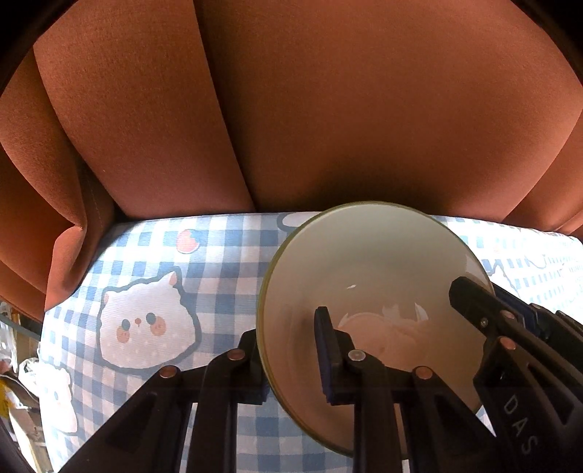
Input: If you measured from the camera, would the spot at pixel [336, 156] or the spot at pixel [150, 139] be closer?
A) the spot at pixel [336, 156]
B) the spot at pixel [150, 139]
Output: B)
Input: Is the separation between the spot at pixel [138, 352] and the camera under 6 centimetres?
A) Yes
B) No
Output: B)
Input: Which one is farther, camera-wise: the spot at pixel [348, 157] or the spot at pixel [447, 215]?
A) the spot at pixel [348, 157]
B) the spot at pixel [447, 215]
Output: B)
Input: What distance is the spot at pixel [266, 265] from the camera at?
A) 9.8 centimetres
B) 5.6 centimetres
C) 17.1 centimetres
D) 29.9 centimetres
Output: C)
